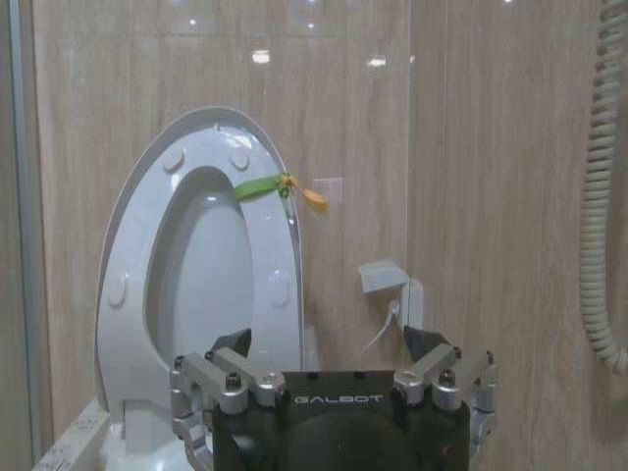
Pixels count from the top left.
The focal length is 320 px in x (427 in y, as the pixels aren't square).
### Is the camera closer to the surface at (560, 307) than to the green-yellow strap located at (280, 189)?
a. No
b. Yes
b

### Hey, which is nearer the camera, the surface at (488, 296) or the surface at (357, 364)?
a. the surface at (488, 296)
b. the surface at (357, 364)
a

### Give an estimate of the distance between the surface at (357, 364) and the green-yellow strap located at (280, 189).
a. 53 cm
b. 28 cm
a

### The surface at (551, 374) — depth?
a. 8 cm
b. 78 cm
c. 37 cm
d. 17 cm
c

